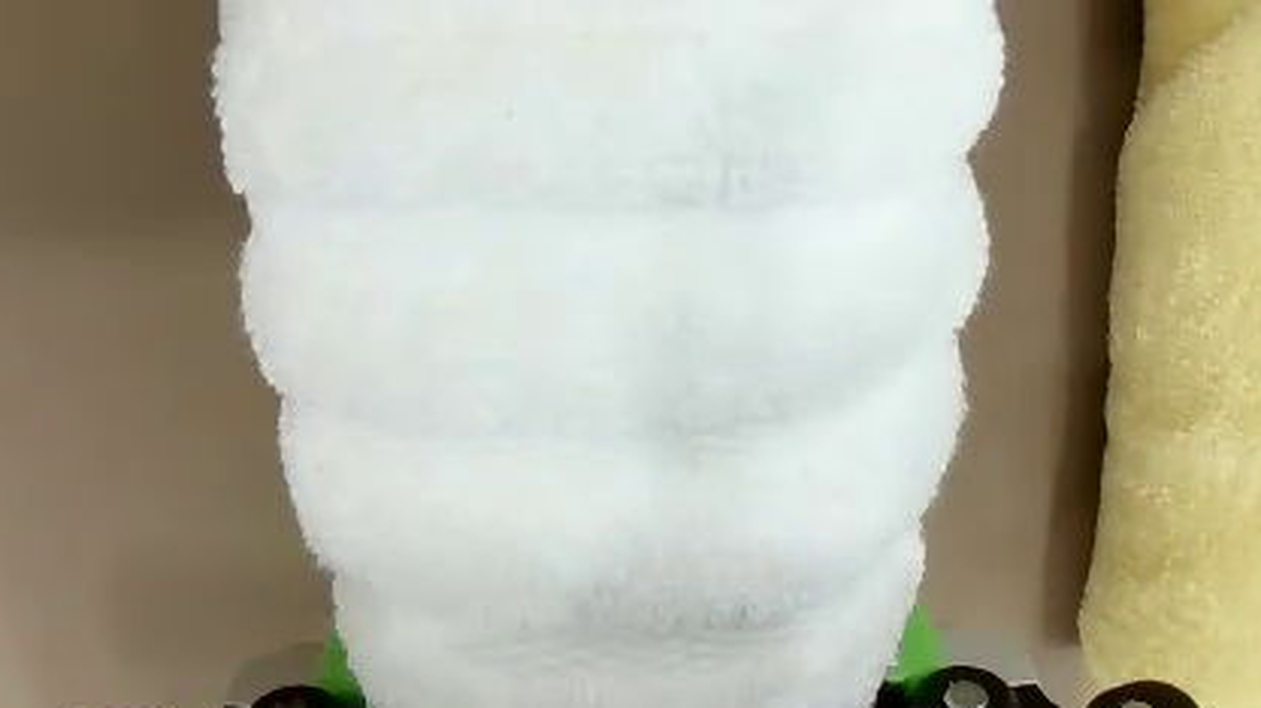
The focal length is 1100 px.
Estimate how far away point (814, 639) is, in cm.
9.9
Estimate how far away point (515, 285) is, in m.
0.086
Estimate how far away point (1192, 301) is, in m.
0.182
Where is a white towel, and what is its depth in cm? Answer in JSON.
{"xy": [615, 276], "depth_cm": 8.6}
